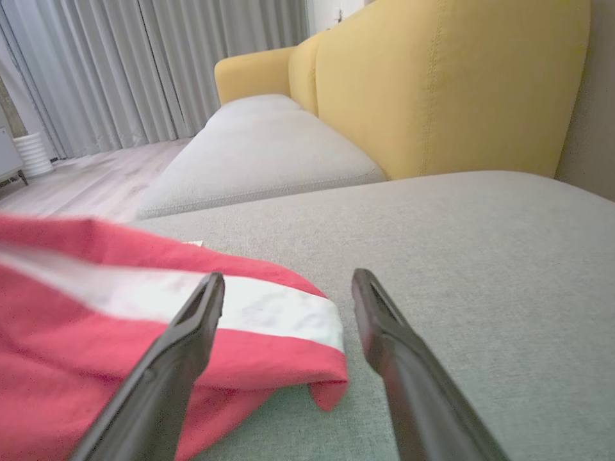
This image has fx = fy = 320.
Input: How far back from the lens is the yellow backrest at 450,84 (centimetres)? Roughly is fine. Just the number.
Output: 57
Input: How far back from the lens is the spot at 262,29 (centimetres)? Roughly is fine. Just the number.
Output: 331
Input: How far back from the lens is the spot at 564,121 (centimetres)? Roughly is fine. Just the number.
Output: 62
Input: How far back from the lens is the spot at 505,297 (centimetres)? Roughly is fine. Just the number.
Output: 24
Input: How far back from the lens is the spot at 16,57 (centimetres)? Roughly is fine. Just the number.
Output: 299
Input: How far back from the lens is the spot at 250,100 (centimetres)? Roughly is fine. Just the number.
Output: 235
